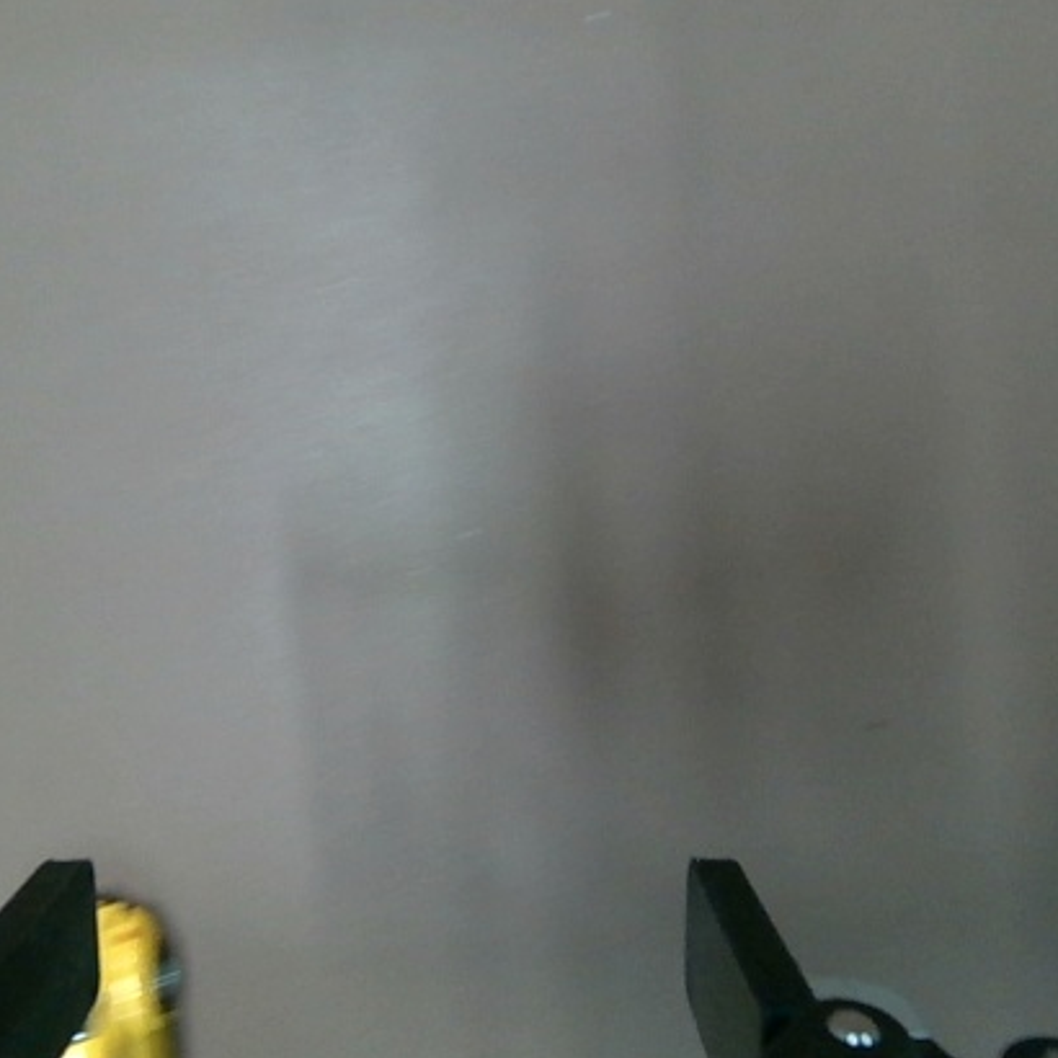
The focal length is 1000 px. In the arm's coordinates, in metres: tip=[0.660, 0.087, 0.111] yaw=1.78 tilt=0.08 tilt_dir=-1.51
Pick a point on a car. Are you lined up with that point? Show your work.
Car: pixel (127, 1010)
Spot straight below the gripper: (453, 691)
Gap right in the image ≈ -0.094 m
Gap up in the image ≈ -0.088 m
Image right, in the arm's axes = (cos(yaw), sin(yaw)) = (cos(1.78), sin(1.78)) = (-0.208, 0.978)
Image up, in the arm's axes = (-sin(yaw), cos(yaw)) = (-0.978, -0.208)
Move = gap right * image right + gap up * image up = -0.094 * (-0.208, 0.978) + (-0.088) * (-0.978, -0.208) = (0.106, -0.074) m
Goal = tip + move = (0.660, 0.087) + (0.106, -0.074) = (0.766, 0.013) m
Length of the move = sqrt(0.106^2 + (-0.074)^2) = 0.129 m
Lined up (within 0.02 m)? 0.129 >= 0.02, so no
